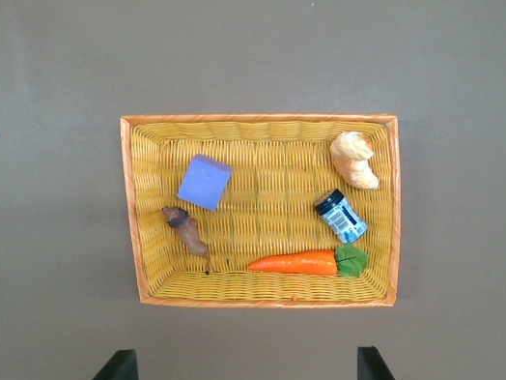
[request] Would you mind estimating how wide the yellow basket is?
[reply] ~39.4 cm
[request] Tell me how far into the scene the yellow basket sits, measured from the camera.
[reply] ~60.7 cm
